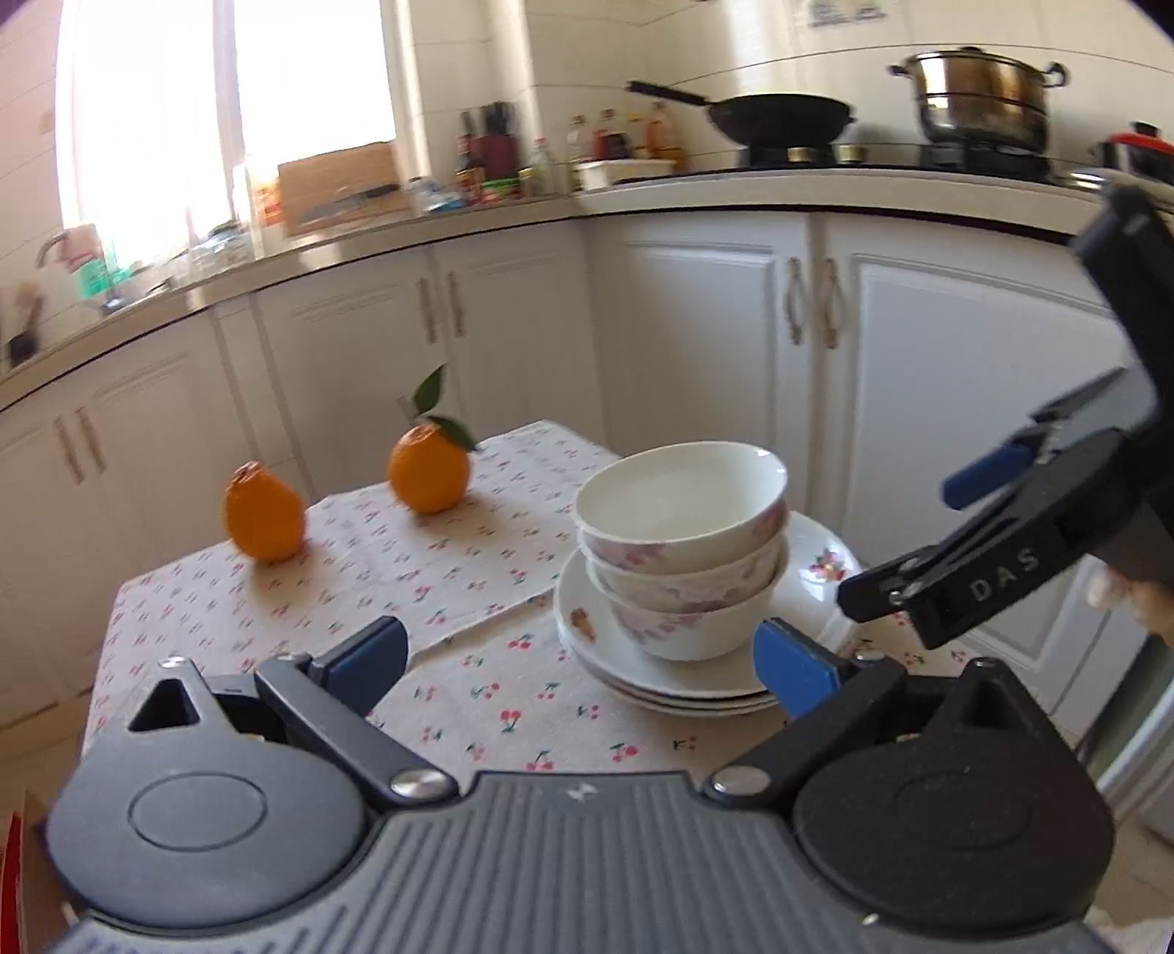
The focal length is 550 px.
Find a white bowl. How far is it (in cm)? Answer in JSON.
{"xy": [703, 591], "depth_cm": 23.7}
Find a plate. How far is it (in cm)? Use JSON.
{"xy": [821, 561], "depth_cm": 32.0}
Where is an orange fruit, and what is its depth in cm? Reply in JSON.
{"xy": [263, 511], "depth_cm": 42.5}
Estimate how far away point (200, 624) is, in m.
0.38
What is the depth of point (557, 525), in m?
0.47
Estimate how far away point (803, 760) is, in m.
0.06
